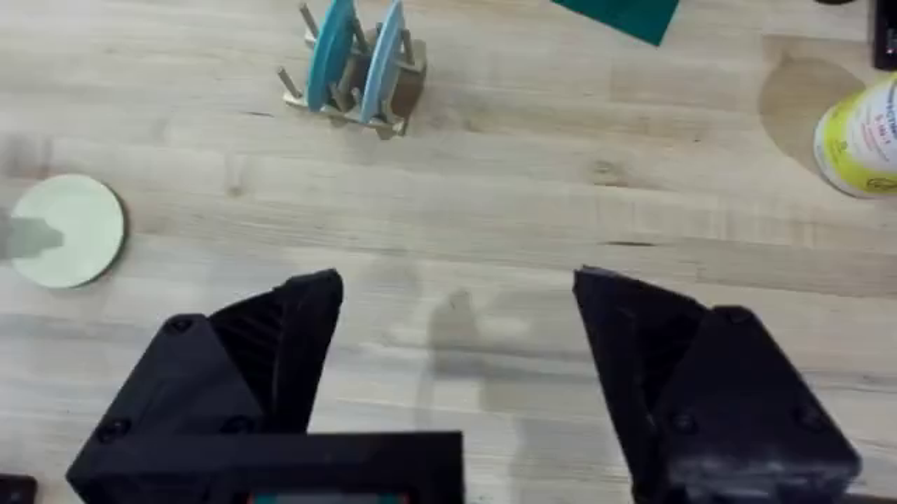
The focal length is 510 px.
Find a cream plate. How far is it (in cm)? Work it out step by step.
Pixel: (63, 231)
Opposite edges: (11, 231), (128, 231)
Apparent span = 128 - 11 = 117 px
Actual span ~ 11.9 cm
Depth = focal length * actual span / apparent span = 510 * 11.9 / 117 = 51.9 cm
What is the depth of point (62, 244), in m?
0.52
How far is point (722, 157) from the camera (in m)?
0.53
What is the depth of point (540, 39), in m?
0.54
